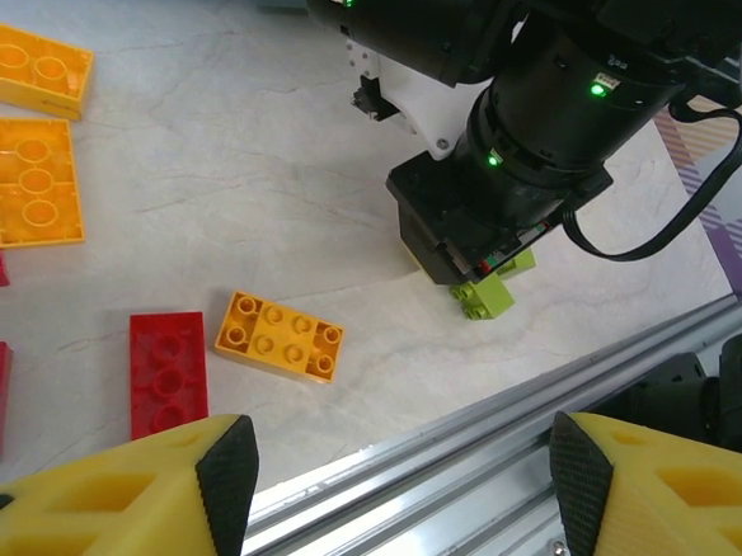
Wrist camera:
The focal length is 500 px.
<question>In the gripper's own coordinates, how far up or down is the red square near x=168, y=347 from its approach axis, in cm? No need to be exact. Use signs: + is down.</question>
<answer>7</answer>
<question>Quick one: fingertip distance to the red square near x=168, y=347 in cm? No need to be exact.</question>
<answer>17</answer>
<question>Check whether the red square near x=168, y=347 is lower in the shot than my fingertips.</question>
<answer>no</answer>
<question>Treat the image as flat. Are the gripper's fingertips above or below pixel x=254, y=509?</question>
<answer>above</answer>
